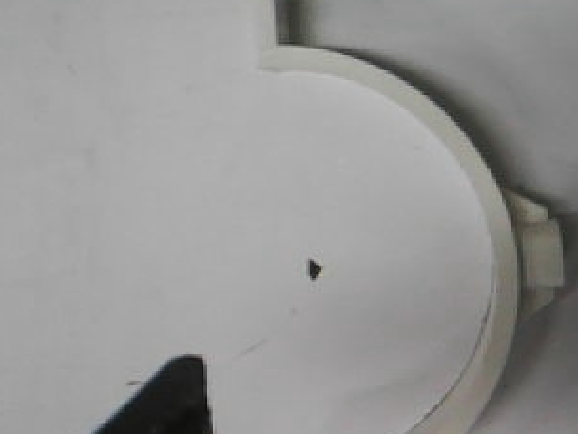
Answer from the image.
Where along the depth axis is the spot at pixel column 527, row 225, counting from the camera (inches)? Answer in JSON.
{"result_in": 9.3}
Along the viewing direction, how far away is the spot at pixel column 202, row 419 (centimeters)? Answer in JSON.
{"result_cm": 10.8}
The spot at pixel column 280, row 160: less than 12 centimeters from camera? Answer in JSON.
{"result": false}
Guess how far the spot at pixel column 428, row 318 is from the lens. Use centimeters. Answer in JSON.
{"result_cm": 25.8}
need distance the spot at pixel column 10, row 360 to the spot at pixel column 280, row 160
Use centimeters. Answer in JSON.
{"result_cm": 9.4}
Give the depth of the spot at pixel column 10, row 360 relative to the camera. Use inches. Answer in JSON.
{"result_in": 11.0}
